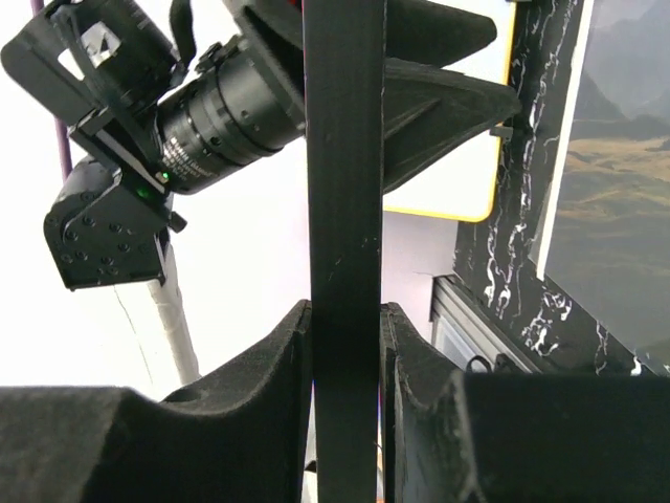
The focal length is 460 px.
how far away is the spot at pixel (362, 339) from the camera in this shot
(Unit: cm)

13.2 centimetres, roughly.

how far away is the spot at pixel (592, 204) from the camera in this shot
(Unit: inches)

The spot at pixel (592, 204) sits about 17.5 inches away.

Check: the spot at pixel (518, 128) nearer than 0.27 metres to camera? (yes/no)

no

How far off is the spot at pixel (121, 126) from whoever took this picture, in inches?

Maybe 10.4 inches.

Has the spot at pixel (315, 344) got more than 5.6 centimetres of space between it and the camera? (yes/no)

yes

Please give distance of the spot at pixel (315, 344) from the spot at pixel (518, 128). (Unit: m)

About 0.521 metres apart.

